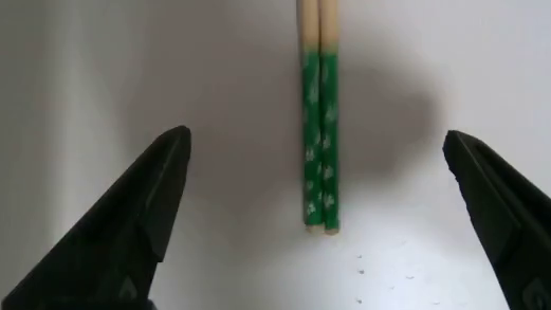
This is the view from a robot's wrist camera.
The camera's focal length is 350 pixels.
1. So how far away from us is point (514,7) in this picture?
approx. 149 mm
2. Can you tell how far point (503,139) is from the camera?
approx. 159 mm
3. the depth at point (467,28)?
approx. 152 mm
4. distance point (482,116) and point (470,65)
approx. 25 mm
5. How much distance separates the camera from point (460,6)?
approx. 150 mm
6. Say the depth of point (470,65).
approx. 155 mm
7. Kindly provide the distance between point (514,7) and point (467,28).
approx. 22 mm
